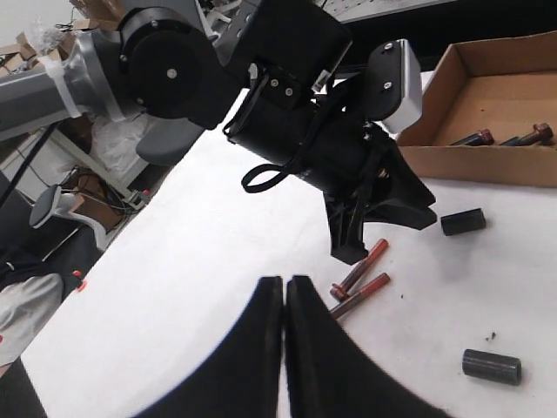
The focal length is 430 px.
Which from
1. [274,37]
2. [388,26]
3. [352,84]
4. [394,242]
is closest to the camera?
[274,37]

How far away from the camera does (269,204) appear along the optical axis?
0.538 metres

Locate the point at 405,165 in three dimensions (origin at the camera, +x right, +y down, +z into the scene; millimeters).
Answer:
(86, -16, 299)

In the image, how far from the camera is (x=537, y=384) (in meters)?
0.269

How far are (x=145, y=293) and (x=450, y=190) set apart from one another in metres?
0.398

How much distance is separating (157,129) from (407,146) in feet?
4.925

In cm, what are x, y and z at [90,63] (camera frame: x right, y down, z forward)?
(-11.0, -7.2, 24.7)

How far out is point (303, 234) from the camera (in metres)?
0.469

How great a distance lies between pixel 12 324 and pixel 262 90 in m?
1.169

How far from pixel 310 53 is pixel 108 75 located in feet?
0.392

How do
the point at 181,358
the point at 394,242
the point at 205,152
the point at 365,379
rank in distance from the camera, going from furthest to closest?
the point at 205,152
the point at 181,358
the point at 394,242
the point at 365,379

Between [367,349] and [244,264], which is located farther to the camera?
[244,264]

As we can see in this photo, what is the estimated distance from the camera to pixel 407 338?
333 mm

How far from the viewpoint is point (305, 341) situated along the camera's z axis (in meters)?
0.083

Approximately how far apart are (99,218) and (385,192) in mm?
2151

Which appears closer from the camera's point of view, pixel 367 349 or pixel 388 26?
pixel 367 349

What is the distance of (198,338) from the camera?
1.499ft

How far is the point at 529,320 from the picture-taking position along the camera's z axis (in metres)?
0.295

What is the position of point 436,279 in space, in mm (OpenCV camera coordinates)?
(126, 74, 351)

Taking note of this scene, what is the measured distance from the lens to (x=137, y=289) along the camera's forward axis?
581 millimetres

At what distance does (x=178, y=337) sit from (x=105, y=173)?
2.001 meters

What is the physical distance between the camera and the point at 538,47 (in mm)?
405

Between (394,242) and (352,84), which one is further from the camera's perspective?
(394,242)
